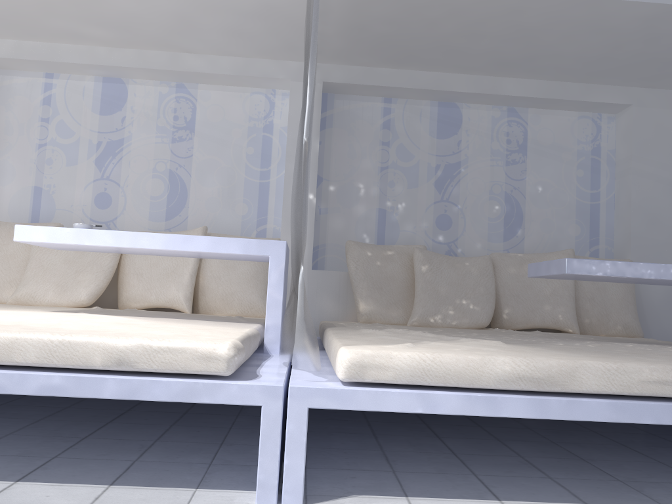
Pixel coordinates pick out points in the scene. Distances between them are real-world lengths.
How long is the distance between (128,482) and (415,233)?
8.49 ft

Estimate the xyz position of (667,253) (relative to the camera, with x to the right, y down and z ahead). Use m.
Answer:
(2.10, 0.01, 3.68)

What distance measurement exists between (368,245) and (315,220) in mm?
432

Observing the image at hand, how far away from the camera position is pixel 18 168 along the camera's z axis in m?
3.70

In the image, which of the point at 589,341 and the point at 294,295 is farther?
the point at 589,341

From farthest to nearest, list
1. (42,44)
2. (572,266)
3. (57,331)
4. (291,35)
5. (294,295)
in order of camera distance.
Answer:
(42,44) > (291,35) > (572,266) > (294,295) > (57,331)

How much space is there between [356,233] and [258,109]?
1.03 meters

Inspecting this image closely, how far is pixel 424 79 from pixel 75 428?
9.11ft

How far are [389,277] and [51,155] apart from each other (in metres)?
2.28

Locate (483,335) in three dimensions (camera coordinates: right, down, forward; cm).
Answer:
(67, 38, 265)

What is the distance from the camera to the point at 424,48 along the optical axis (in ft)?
11.1

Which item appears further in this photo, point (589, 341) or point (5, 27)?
point (5, 27)

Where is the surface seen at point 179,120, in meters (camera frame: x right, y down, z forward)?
(-1.02, -0.85, 3.78)

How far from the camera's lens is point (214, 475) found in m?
1.68

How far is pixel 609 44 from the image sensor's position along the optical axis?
318cm

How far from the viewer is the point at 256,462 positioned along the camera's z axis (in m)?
1.84

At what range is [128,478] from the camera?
161 centimetres

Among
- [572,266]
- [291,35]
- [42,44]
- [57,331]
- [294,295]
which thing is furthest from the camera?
[42,44]

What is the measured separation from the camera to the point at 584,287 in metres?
3.48

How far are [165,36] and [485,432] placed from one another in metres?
2.75

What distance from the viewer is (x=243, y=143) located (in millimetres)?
3790

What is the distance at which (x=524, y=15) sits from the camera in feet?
9.59

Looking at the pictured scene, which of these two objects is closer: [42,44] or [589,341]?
[589,341]
